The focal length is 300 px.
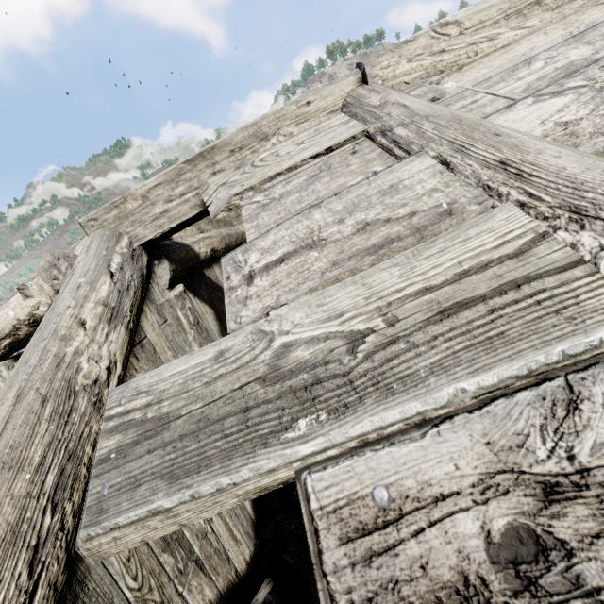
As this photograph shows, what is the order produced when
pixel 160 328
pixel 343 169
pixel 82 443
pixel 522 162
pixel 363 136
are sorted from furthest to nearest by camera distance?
pixel 160 328 > pixel 363 136 > pixel 343 169 > pixel 82 443 > pixel 522 162

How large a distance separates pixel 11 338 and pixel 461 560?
13.7 ft

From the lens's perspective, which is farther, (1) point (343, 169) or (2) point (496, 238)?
(1) point (343, 169)

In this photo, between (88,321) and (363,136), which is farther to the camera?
(363,136)

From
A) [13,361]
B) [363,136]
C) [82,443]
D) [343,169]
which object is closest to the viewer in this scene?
[82,443]

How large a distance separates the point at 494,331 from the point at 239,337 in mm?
876

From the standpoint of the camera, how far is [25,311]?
9.89 ft

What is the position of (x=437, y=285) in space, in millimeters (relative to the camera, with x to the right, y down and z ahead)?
(443, -54, 989)

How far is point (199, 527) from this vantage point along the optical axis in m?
2.07

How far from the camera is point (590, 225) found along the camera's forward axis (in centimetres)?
86

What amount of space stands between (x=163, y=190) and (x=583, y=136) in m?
2.63

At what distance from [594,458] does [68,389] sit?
6.56 feet

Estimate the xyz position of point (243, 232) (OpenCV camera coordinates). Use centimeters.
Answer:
(-136, -163, 710)

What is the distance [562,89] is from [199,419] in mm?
2077

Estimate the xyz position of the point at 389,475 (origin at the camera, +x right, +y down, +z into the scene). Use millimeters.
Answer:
(213, 423, 738)

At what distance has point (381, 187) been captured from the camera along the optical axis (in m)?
1.45

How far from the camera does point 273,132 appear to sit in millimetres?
2395

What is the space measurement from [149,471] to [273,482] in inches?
17.4

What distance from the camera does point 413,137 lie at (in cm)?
157

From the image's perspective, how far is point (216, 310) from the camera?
13.3 ft

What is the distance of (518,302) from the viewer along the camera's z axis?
857 millimetres

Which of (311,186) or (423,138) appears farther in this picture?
(311,186)

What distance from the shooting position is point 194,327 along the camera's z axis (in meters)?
2.91
